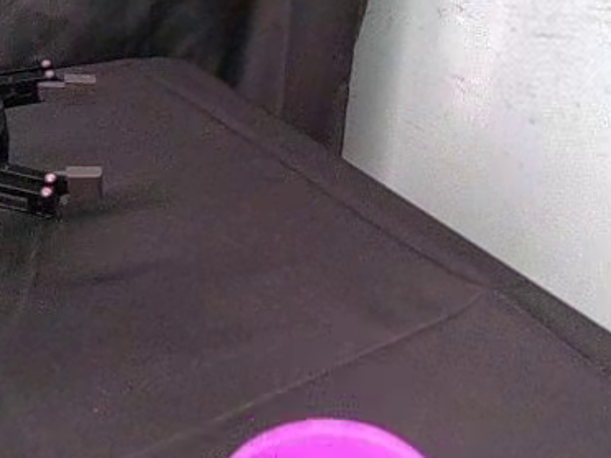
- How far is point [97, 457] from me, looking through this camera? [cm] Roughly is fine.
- 31 cm
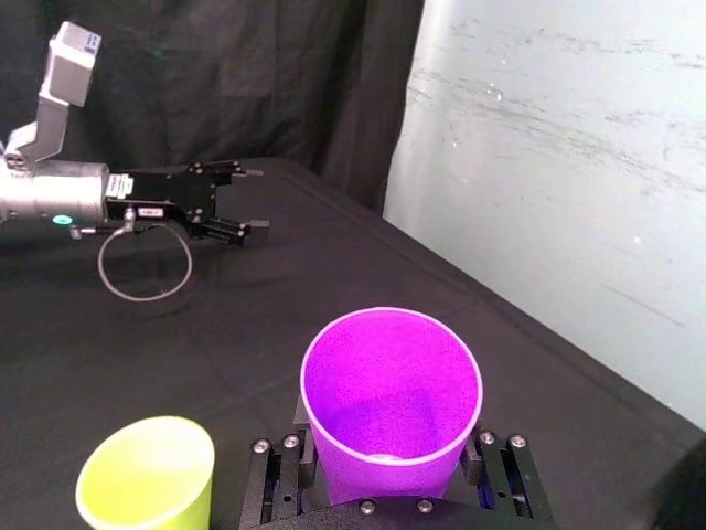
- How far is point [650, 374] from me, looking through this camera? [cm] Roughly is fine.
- 66 cm
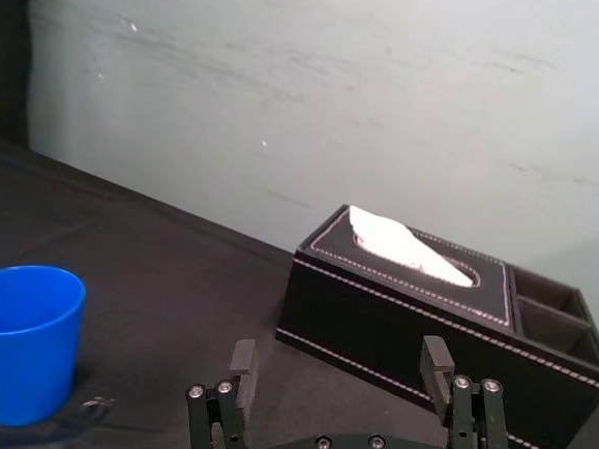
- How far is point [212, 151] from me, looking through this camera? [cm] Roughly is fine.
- 81 cm
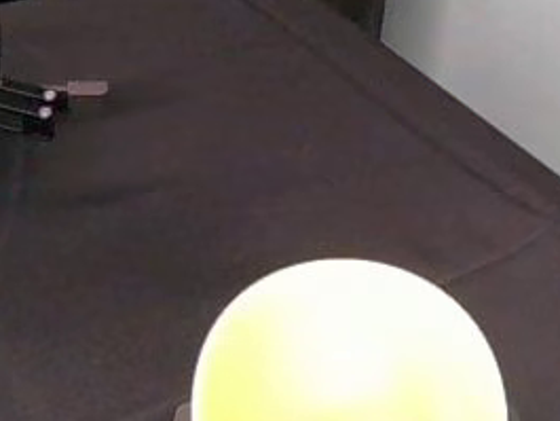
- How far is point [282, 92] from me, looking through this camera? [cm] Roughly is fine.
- 58 cm
